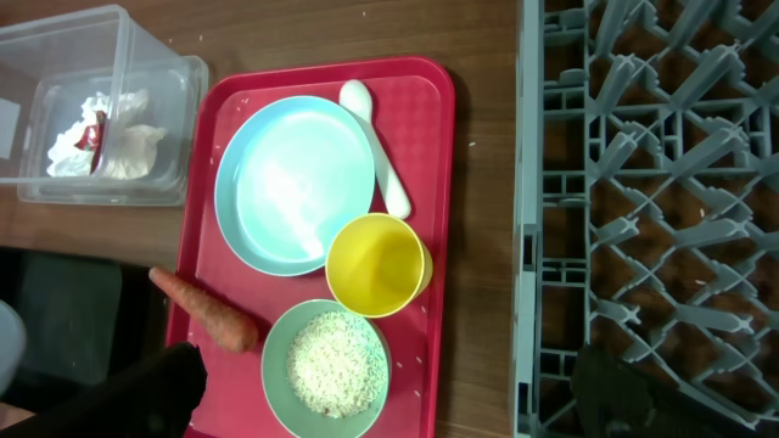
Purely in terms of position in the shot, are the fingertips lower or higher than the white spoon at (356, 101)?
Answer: In the shot, the fingertips appear lower than the white spoon at (356, 101).
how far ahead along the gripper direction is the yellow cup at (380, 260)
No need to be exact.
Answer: About 24 centimeters.
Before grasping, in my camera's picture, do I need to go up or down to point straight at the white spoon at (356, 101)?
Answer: Up.
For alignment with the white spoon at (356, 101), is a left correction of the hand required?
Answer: Yes.
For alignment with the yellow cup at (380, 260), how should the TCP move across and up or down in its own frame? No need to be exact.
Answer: 1 centimeter left; 11 centimeters down.
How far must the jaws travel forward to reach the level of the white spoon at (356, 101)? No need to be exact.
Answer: About 34 centimeters.
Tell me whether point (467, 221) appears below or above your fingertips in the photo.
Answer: In the photo, point (467, 221) is above the fingertips.
